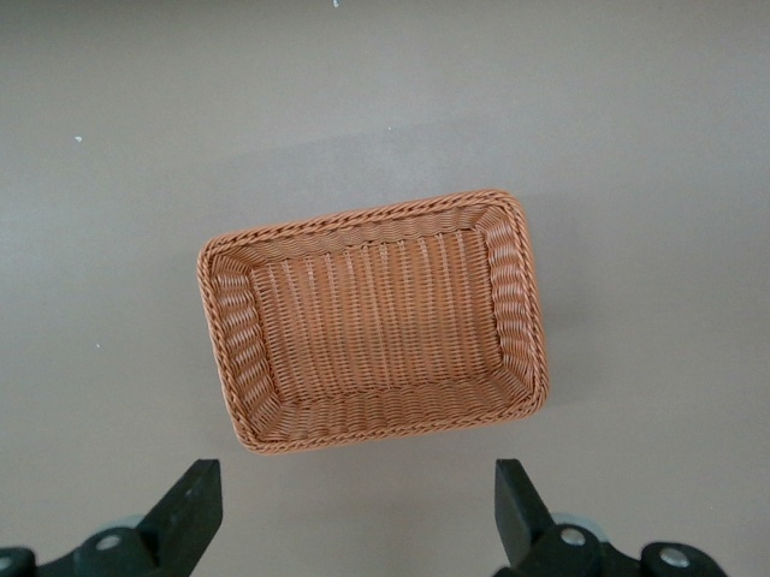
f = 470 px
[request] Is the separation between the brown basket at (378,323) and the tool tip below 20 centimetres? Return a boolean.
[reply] False
